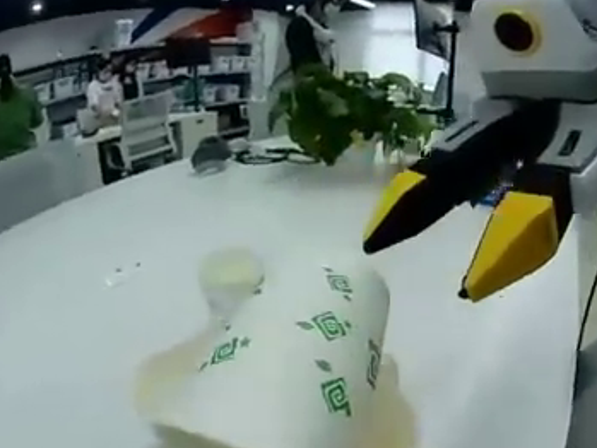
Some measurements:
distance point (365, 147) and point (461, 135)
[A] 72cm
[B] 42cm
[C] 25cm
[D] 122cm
[A] 72cm

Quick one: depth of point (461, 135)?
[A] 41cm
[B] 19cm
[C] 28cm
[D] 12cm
[B] 19cm

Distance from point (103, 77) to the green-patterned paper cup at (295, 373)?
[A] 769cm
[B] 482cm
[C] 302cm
[B] 482cm

